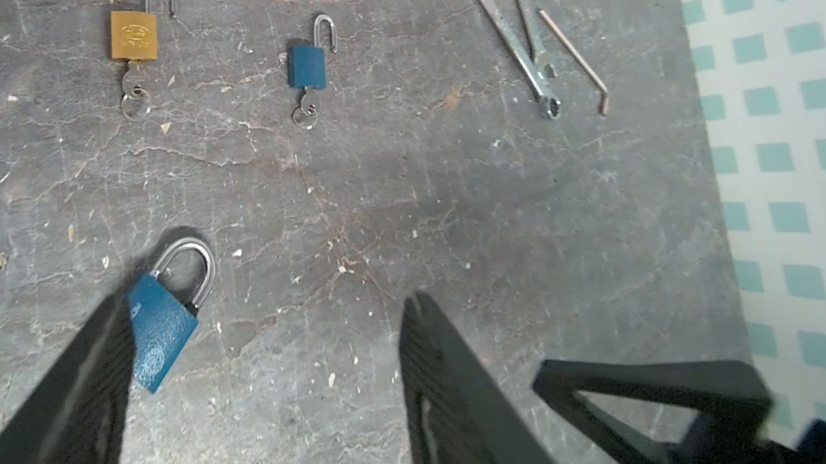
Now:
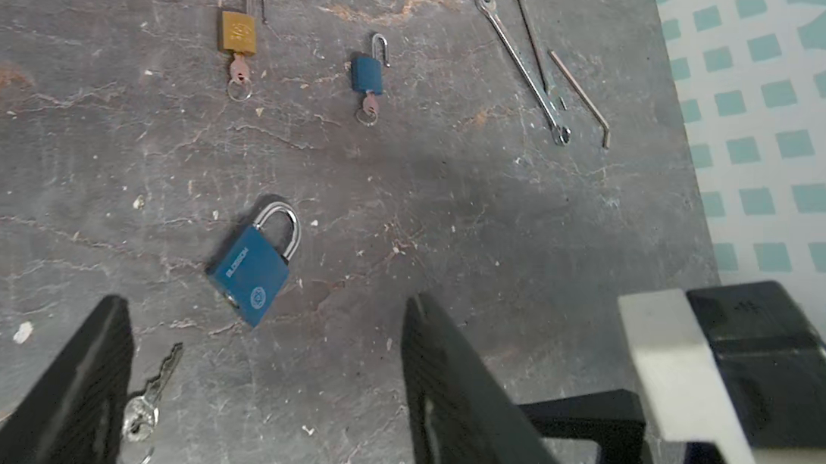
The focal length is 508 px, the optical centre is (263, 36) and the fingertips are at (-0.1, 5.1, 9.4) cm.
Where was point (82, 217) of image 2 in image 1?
out of view
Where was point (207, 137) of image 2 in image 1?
[94, 168]
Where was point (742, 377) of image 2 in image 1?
out of view
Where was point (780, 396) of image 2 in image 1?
out of view
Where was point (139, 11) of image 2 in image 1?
out of view
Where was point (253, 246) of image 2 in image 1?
[147, 300]
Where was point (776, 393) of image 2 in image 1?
out of view
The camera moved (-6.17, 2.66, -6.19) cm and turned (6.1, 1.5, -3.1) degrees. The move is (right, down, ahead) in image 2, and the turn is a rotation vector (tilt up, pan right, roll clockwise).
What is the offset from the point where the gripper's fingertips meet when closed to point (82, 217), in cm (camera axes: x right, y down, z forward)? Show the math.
Match in image 1: out of view, so can't triangulate
Depth ≈ 25.7 cm
Right of the camera ≈ -9.1 cm
Down from the camera ≈ 8.6 cm
From the fingertips = (right, down, depth) - fingertips = (-9.1, 8.6, 25.7) - (-0.1, 5.1, 9.4) = (-9.0, 3.5, 16.3) cm
If I closed now, would that point be between the fingertips? no
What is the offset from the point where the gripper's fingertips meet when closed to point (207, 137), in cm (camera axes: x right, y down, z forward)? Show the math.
Match in image 1: (94, 168)
Lens distortion: small
Corrected for the turn = (94, 168) rotated by (-6.1, -1.5, 3.1) degrees = (64, 219)
Shift in x = 64 - 207 = -143 px
Pixels from centre = 64 - 263 = -199 px
Depth = (focal length × move right - pixels from centre × move ahead) / shift = (508 × (-6.17) - (-199) × (-6.19)) / (-143) = (-3134.36 - 1231.81) / (-143) = -4366.17 / (-143) = 30.5 cm
Right of the camera ≈ -3.3 cm
Down from the camera ≈ 5.7 cm
From the fingertips = (right, down, depth) - fingertips = (-3.3, 5.7, 30.5) - (-0.1, 5.1, 9.4) = (-3.2, 0.6, 21.1) cm
If I closed now, would that point be between the fingertips? no
